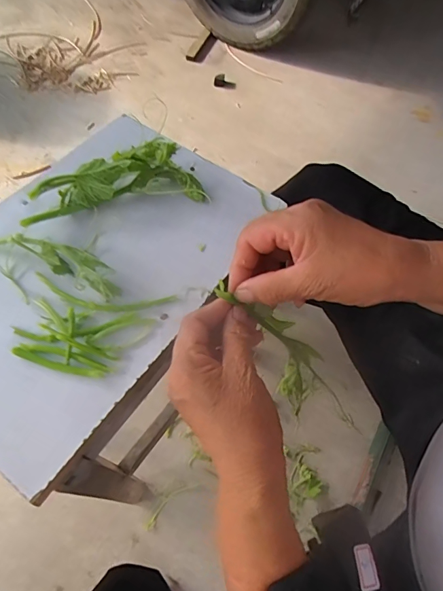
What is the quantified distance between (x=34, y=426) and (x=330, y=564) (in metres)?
0.239

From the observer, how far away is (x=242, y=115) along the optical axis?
3.829 feet

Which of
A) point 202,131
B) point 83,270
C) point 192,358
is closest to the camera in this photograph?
point 192,358

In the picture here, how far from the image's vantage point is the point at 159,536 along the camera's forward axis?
2.186ft

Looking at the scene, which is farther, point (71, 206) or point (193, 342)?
point (71, 206)

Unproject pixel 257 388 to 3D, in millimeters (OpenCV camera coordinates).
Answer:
(23, 61, 267)

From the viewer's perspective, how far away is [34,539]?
0.666m

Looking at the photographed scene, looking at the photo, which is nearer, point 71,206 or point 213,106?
point 71,206

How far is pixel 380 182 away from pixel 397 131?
0.172 m

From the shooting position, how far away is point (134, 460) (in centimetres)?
53.5

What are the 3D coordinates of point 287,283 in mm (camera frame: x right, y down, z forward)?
(44, -8, 277)

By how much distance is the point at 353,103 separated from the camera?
121.3 cm

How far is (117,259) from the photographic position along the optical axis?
0.409m

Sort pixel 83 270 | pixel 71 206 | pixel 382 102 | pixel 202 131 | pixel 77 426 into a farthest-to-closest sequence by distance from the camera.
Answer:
pixel 382 102, pixel 202 131, pixel 71 206, pixel 83 270, pixel 77 426

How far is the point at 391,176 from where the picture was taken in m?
1.064

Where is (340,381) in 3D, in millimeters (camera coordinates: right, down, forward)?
(229, 165, 787)

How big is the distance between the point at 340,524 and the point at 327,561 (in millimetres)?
24

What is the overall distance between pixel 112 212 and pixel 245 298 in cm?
20.7

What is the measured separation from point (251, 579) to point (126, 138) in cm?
46.5

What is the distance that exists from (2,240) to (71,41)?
47.74 inches

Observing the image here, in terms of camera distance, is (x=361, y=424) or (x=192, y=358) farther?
(x=361, y=424)

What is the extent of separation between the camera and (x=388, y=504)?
2.263 feet

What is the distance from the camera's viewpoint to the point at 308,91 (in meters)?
1.223
